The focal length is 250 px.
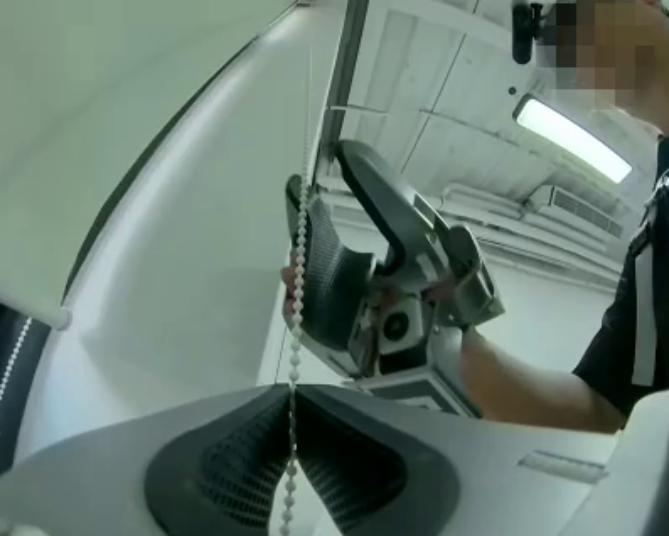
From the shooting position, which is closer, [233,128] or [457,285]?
[457,285]

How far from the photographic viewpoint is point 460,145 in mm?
1666

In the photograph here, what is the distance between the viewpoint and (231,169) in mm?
293

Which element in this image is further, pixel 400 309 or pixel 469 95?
pixel 469 95

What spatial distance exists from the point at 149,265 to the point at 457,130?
1.93 m

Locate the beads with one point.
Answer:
(297,292)

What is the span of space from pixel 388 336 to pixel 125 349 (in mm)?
223

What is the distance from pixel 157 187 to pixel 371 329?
0.29m

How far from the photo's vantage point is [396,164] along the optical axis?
6.199 feet

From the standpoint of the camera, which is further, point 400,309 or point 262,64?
point 262,64

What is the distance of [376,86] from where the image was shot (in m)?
1.38

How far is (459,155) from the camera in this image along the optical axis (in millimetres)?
1739

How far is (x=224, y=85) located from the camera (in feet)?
1.28

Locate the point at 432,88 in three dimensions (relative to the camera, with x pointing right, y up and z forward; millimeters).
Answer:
(630, 1066, 1351)

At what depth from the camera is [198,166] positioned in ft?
0.94

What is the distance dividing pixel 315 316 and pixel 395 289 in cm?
5.8

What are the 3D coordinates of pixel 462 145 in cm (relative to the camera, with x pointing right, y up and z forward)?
(92.6, 84.3, 166.5)

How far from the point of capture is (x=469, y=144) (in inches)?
64.72
